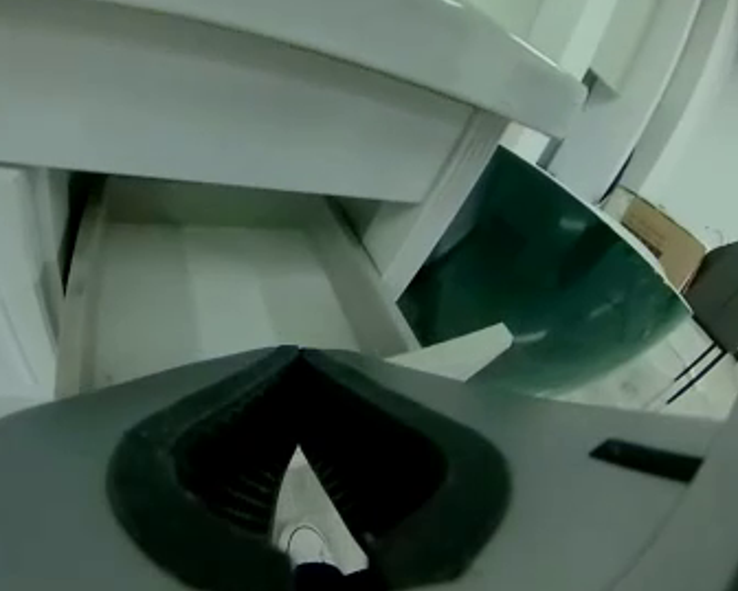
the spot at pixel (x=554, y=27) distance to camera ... 85.8 cm
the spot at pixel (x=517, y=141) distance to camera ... 109.1 cm
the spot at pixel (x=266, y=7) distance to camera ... 8.9 cm
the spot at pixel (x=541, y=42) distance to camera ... 90.8 cm
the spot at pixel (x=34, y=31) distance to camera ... 6.5 cm
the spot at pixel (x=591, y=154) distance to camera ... 171.8 cm
